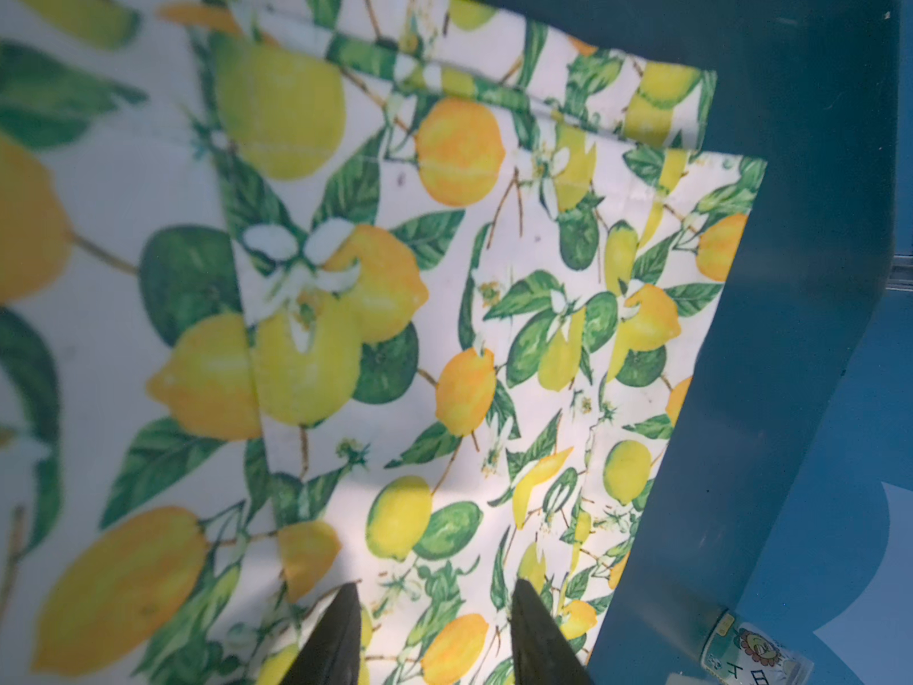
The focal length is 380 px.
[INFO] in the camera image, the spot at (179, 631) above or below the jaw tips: below
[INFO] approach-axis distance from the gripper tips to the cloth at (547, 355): 0.044 m
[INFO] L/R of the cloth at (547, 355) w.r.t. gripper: right
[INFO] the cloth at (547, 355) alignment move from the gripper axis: right: 0.035 m, up: 0.039 m
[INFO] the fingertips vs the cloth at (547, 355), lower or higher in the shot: lower
